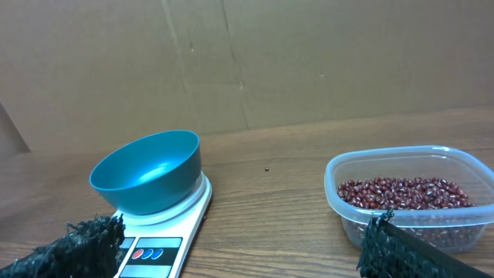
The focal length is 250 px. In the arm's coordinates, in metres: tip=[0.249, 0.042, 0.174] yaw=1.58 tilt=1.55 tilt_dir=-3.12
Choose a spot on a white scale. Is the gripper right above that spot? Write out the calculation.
White scale: at (160, 232)
Spot straight below the gripper: below the image
Error right in the image ≈ -0.154 m
Error up in the image ≈ 0.179 m
Image right, in the arm's axes = (cos(yaw), sin(yaw)) = (cos(1.58), sin(1.58)) = (-0.009, 1.000)
Image up, in the arm's axes = (-sin(yaw), cos(yaw)) = (-1.000, -0.009)
Move = error right × image right + error up × image up = -0.154 × (-0.009, 1.000) + 0.179 × (-1.000, -0.009) = (-0.178, -0.156) m
Target = tip + move = (0.249, 0.042) + (-0.178, -0.156) = (0.071, -0.114) m
Distance to move = √((-0.178)² + (-0.156)²) = 0.237 m
Lined up (within 0.02 m)? 0.237 ≥ 0.02, so no
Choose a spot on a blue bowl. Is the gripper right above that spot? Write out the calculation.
Blue bowl: at (167, 161)
Spot straight below the gripper: below the image
Error right in the image ≈ -0.175 m
Error up in the image ≈ 0.321 m
Image right, in the arm's axes = (cos(yaw), sin(yaw)) = (cos(1.58), sin(1.58)) = (-0.009, 1.000)
Image up, in the arm's axes = (-sin(yaw), cos(yaw)) = (-1.000, -0.009)
Move = error right × image right + error up × image up = -0.175 × (-0.009, 1.000) + 0.321 × (-1.000, -0.009) = (-0.319, -0.178) m
Target = tip + move = (0.249, 0.042) + (-0.319, -0.178) = (-0.070, -0.136) m
Distance to move = √((-0.319)² + (-0.178)²) = 0.365 m
Lined up (within 0.02 m)? 0.365 ≥ 0.02, so no
